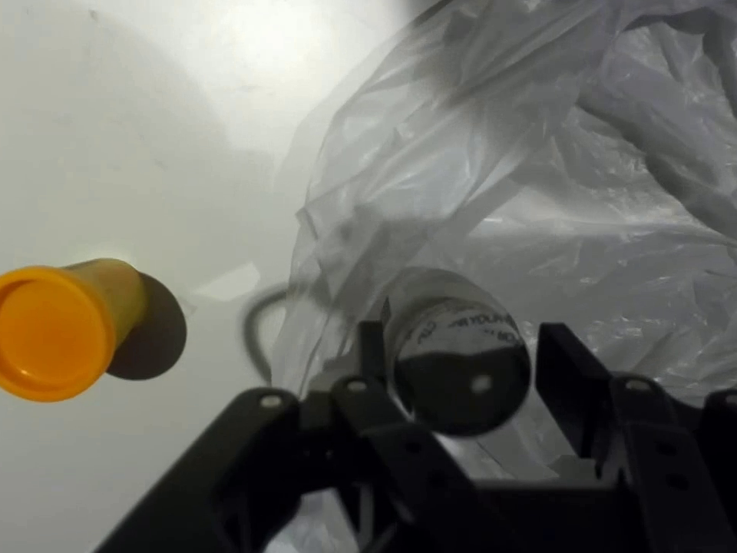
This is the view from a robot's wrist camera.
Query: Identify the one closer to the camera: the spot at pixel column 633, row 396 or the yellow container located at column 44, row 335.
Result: Going with the spot at pixel column 633, row 396.
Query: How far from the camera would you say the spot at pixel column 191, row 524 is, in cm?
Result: It's roughly 8.4 centimeters from the lens.
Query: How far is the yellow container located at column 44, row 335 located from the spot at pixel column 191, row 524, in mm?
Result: I'd say 155 millimeters.
